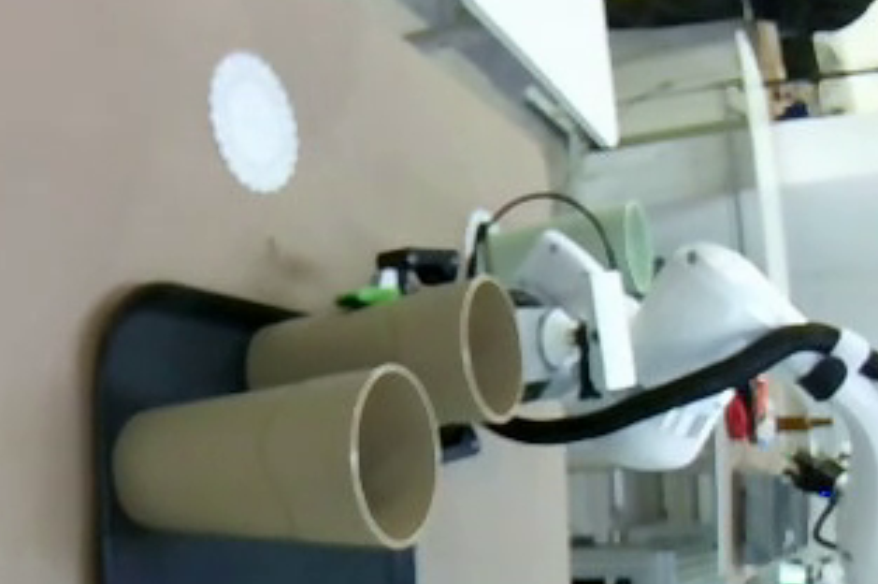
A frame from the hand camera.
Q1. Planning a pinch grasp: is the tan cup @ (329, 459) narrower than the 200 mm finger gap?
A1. Yes

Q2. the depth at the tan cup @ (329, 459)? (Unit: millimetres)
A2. 453

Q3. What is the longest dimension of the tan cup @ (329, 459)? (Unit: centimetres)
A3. 17.1

